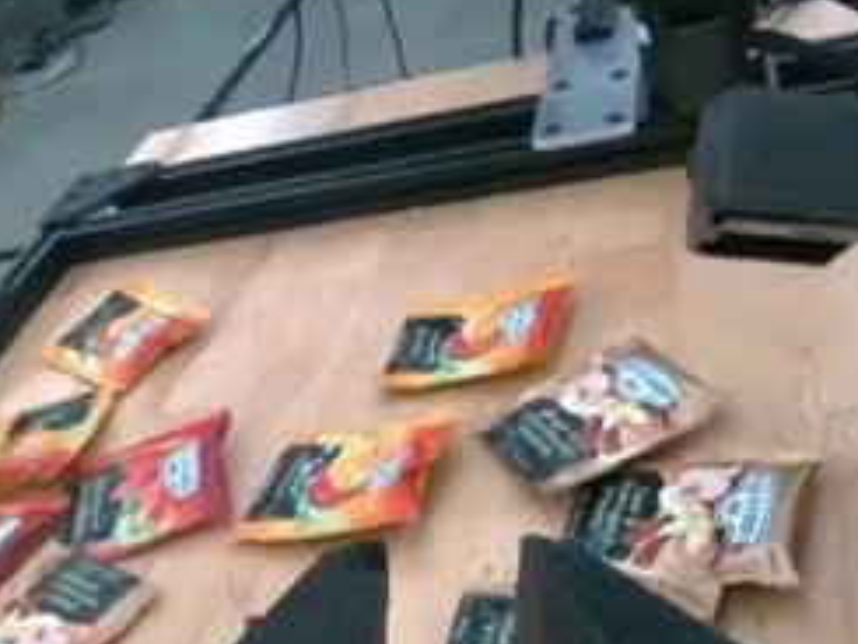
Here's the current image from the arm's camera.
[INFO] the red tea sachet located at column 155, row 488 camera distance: 45 centimeters
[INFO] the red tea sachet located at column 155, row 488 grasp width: 7 centimeters
